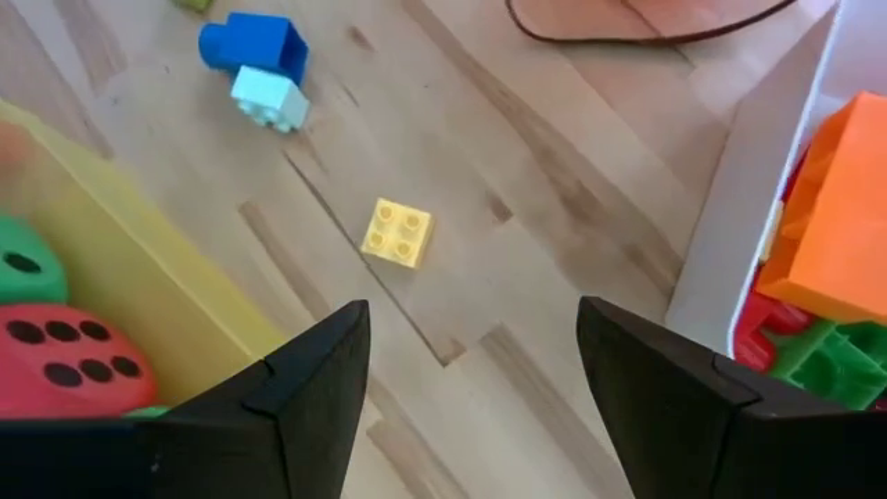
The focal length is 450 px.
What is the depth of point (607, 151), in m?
0.27
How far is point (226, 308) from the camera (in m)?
0.27
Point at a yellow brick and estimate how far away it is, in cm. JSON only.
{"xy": [398, 230], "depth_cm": 25.2}
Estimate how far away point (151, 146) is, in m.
0.29
